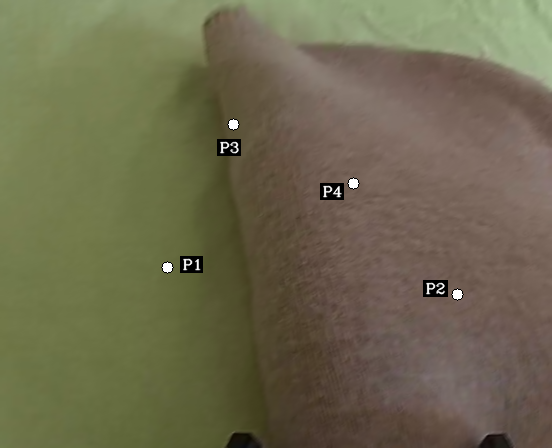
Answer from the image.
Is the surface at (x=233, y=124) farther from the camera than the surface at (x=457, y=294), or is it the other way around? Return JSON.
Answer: {"value": "surface at (x=233, y=124)"}
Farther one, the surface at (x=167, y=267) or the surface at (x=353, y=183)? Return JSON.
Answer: {"value": "surface at (x=167, y=267)"}
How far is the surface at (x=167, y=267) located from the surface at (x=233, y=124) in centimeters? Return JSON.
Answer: {"value_cm": 5.8}
